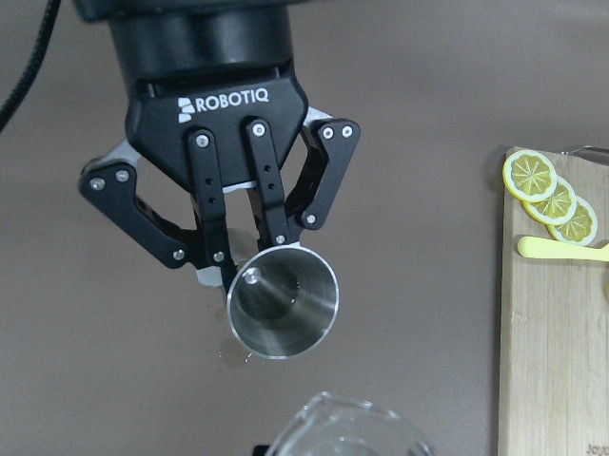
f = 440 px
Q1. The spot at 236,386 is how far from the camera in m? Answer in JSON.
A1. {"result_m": 0.414}

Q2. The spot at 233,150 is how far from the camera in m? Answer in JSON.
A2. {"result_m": 0.201}

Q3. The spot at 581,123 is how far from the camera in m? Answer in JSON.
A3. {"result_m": 0.516}

